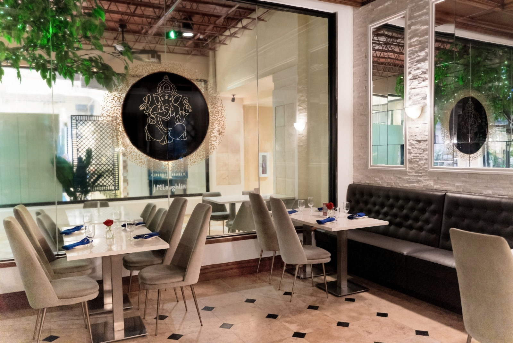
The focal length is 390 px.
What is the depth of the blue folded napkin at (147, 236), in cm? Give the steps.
Edge pixels: (133, 238), (159, 233)
Actual size: about 21.5 cm
Size in pixels = sqrt((159 - 133)^2 + (238 - 233)^2) = 26 px
Distance from the camera = focal length * actual size / size in pixels = 390 * 21.5 / 26 = 322.5 cm
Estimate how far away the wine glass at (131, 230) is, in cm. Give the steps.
Edge pixels: (133, 220), (131, 241)
Actual size: about 17.3 cm
Size in pixels = sqrt((133 - 131)^2 + (241 - 220)^2) = 21 px
Distance from the camera = focal length * actual size / size in pixels = 390 * 17.3 / 21 = 321.3 cm
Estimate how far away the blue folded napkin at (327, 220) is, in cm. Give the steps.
Edge pixels: (316, 222), (335, 218)
Actual size: about 18.7 cm
Size in pixels = sqrt((335 - 316)^2 + (222 - 218)^2) = 19 px
Distance from the camera = focal length * actual size / size in pixels = 390 * 18.7 / 19 = 383.8 cm
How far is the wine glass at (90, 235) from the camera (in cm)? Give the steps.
Edge pixels: (91, 223), (91, 245)
Actual size: about 16.5 cm
Size in pixels = 245 - 223 = 22 px
Distance from the camera = focal length * actual size / size in pixels = 390 * 16.5 / 22 = 292.5 cm
